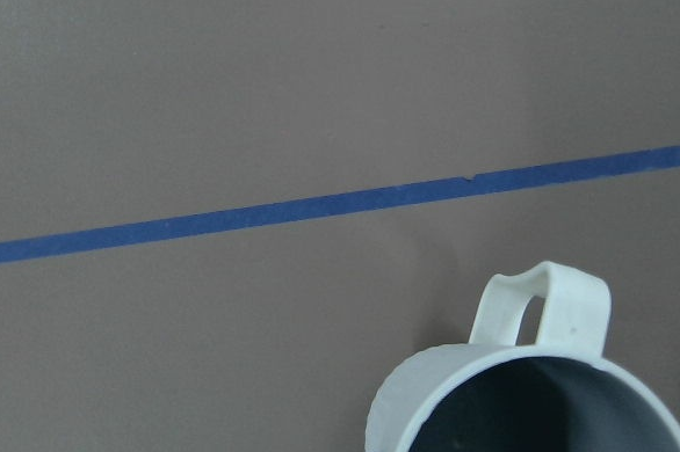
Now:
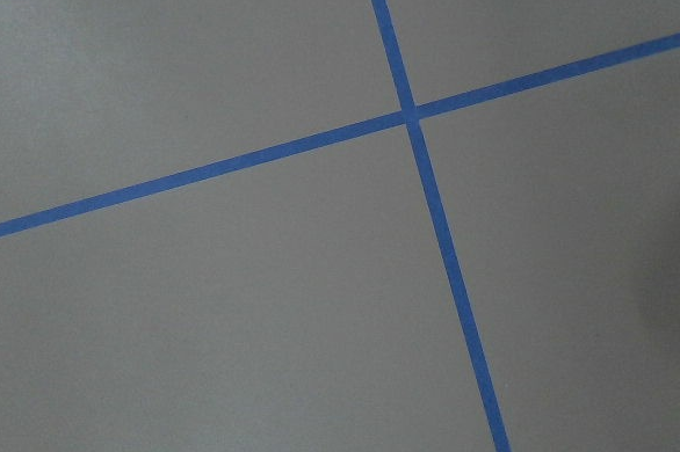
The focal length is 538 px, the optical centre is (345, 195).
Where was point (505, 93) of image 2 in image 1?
[69, 248]
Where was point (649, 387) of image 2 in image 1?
out of view
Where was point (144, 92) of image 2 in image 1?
out of view
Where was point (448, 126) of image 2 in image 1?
out of view
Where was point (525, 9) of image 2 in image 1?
[114, 131]
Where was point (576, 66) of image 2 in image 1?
[172, 224]
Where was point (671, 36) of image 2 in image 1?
[310, 199]
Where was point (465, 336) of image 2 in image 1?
out of view
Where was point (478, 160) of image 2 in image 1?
[19, 339]
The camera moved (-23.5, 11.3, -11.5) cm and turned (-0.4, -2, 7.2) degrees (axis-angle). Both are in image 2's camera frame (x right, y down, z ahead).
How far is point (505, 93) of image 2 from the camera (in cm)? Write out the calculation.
Match in image 1: (69, 248)
Lens distortion: small
Without the rotation = (69, 248) rotated by (0.4, 2, -7.2) degrees = (101, 276)
Disparity in x = 101 − 505 = -404 px
Pixels from centre = 101 − 345 = -244 px
Depth = (focal length × move right − pixels from centre × move ahead) ÷ disparity = (538 × (-23.5) − (-244) × (-11.5)) ÷ (-404) = (-12643 − 2806) ÷ (-404) = -15449 ÷ (-404) = 38.2 cm
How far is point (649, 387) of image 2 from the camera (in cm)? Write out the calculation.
Match in image 1: out of view, so can't triangulate
Estimated depth ≈ 37.3 cm
